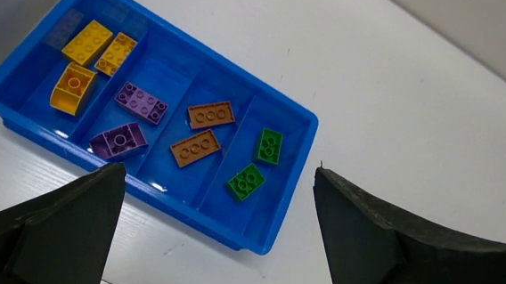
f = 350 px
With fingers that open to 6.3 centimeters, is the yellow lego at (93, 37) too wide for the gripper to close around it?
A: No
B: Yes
A
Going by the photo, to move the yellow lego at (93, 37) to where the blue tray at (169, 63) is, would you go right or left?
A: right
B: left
A
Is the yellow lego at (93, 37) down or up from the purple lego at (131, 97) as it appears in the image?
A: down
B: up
B
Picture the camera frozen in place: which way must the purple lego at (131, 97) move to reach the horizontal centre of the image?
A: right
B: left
A
